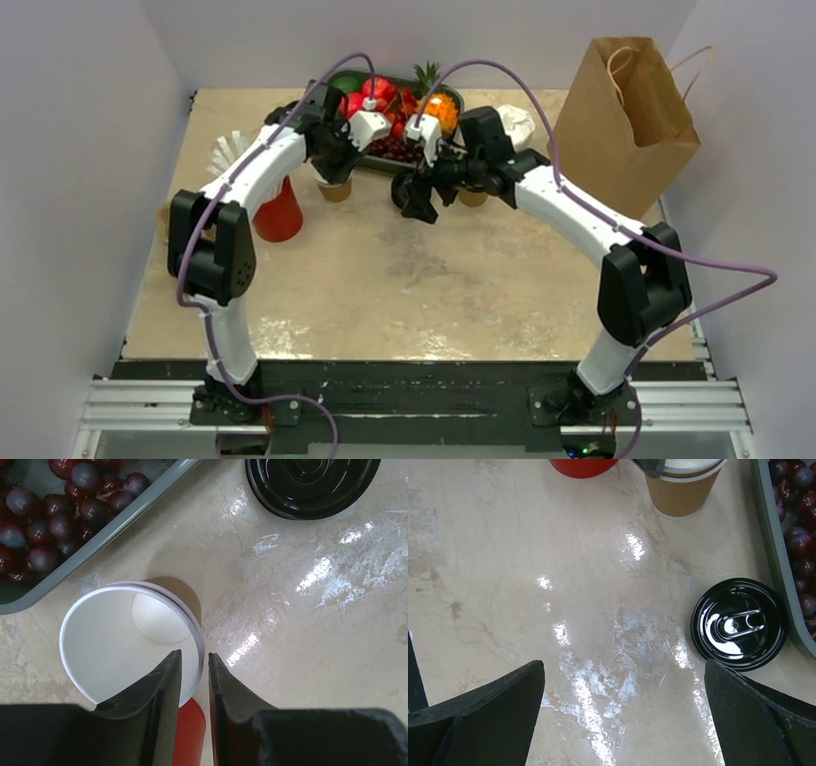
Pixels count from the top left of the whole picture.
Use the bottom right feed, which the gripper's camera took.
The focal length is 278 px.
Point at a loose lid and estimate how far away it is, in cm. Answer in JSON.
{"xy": [739, 625], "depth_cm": 27.8}
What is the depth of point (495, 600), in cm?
34.0
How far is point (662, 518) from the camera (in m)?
0.325
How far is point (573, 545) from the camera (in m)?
0.335
